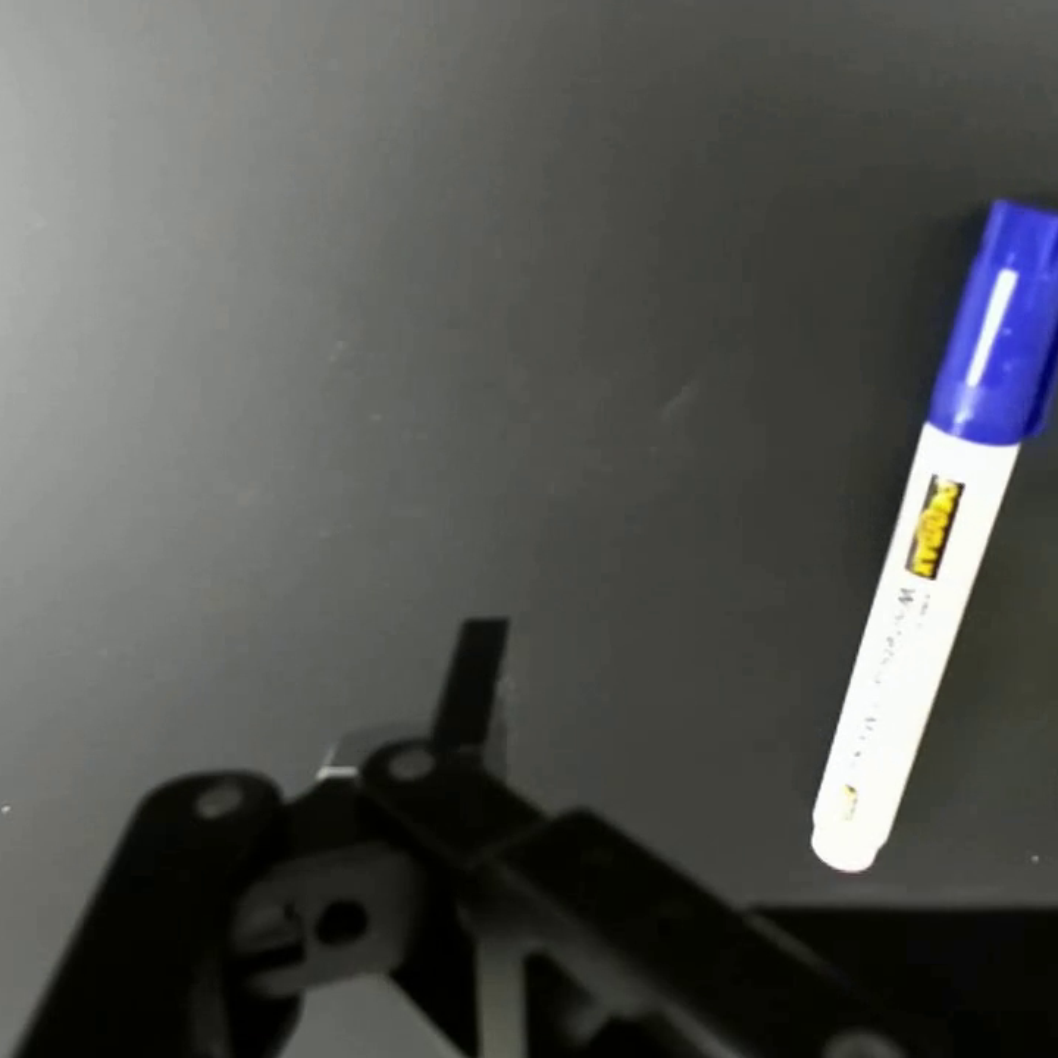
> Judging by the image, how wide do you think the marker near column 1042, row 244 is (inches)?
0.6 inches
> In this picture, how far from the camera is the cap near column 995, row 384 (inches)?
6.8 inches
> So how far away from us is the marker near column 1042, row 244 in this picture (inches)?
6.5 inches
